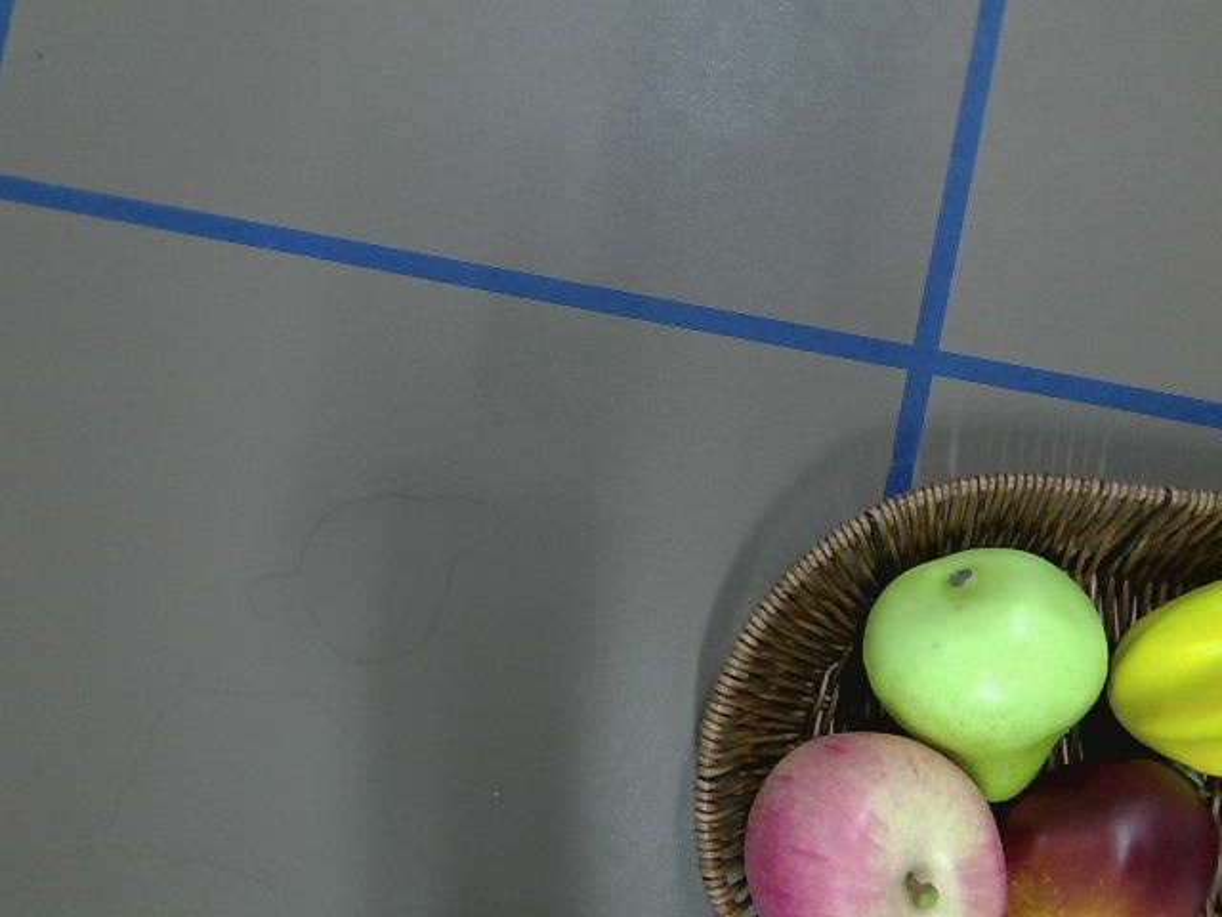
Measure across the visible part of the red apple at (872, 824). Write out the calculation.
Physical size ~ 8.0 cm
Opposite edges: (747, 824), (995, 824)
Size in pixels = 995 - 747 = 248 px
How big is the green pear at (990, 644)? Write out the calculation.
Physical size ~ 7.4 cm
Opposite edges: (916, 737), (1054, 566)
Size in pixels = sqrt((1054 - 916)**2 + (737 - 566)**2) = 220 px
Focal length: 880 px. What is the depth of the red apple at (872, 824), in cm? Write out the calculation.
Depth = focal length * physical size / size in pixels = 880 * 8.0 / 248 = 28.4 cm
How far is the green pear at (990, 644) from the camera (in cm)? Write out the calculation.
Depth = focal length * physical size / size in pixels = 880 * 7.4 / 220 = 29.6 cm
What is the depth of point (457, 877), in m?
0.36
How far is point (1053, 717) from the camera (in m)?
0.28
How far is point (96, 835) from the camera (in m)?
0.36
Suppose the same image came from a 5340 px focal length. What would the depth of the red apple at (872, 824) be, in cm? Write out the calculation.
Depth = focal length * physical size / size in pixels = 5340 * 8.0 / 248 = 172.3 cm
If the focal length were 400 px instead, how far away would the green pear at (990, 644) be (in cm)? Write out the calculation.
Depth = focal length * physical size / size in pixels = 400 * 7.4 / 220 = 13.5 cm
